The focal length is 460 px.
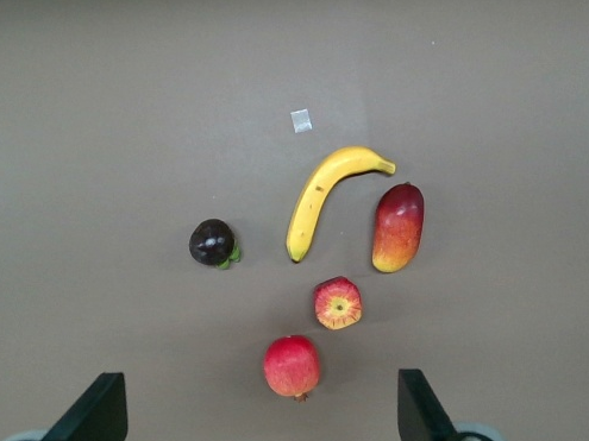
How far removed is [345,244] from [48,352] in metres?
0.458

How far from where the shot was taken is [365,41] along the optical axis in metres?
0.641

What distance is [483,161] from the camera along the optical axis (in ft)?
2.131

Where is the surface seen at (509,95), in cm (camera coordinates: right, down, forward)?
(30.4, -17.7, 64.4)

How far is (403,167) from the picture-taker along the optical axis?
651 millimetres

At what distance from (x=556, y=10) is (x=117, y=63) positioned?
2.052 ft

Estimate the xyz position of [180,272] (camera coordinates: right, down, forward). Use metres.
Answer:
(-0.164, 0.075, 0.662)

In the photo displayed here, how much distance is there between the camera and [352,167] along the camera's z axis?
622mm

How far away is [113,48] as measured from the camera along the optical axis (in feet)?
2.114

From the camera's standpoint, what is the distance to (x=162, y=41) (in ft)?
2.110

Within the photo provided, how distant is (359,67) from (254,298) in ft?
1.186

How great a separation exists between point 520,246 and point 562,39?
0.298m

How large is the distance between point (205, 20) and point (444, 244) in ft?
1.522

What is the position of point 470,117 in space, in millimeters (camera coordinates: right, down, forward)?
(249, -146, 646)

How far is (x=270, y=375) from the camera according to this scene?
611mm

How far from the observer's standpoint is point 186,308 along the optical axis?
66.5 cm

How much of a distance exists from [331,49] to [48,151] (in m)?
0.429

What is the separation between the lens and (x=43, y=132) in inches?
25.66
